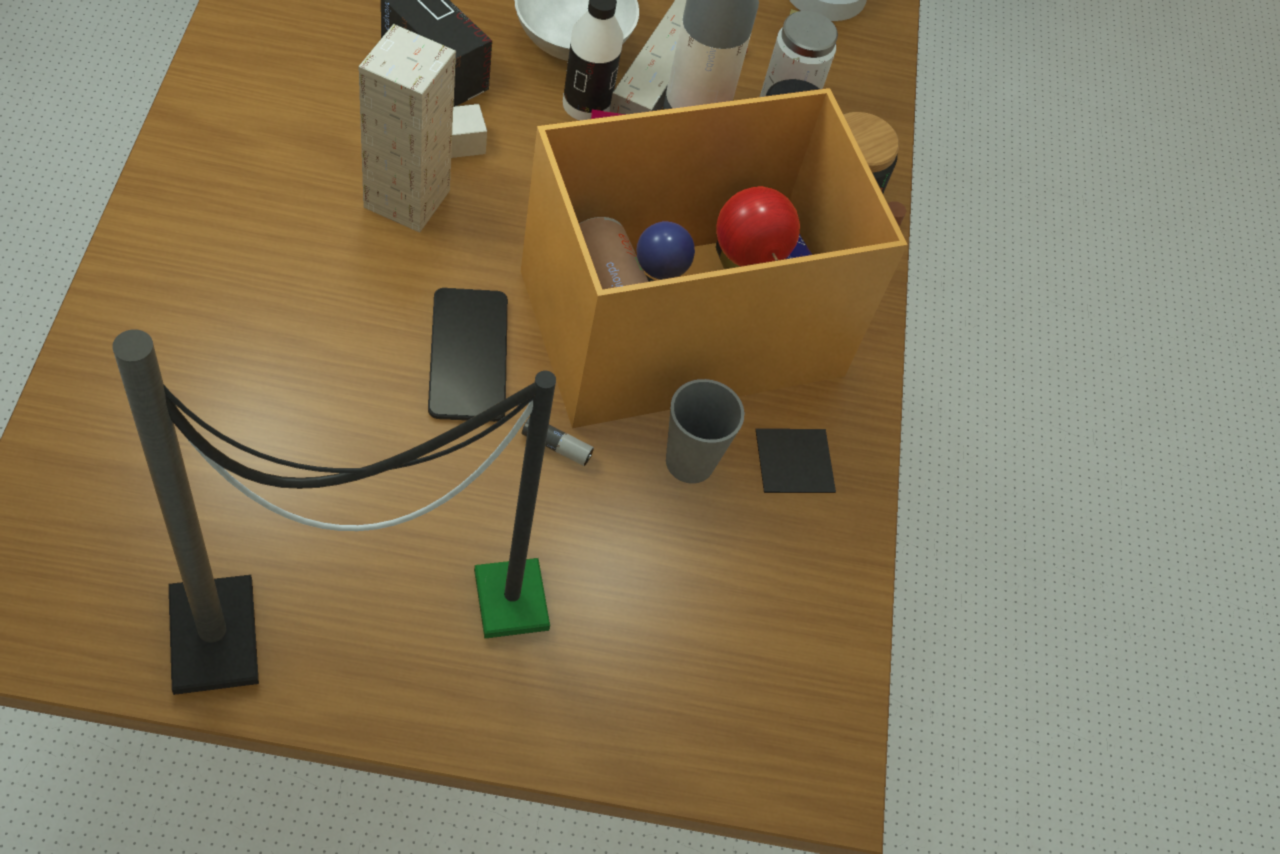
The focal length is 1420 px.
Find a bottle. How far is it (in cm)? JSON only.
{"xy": [593, 60], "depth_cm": 155.3}
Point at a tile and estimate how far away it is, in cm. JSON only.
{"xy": [795, 461], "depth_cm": 142.7}
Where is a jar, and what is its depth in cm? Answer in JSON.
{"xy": [802, 50], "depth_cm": 157.3}
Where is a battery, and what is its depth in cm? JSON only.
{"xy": [565, 445], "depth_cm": 137.9}
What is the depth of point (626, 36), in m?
1.64
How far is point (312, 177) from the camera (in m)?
1.53
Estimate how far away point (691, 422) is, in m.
1.40
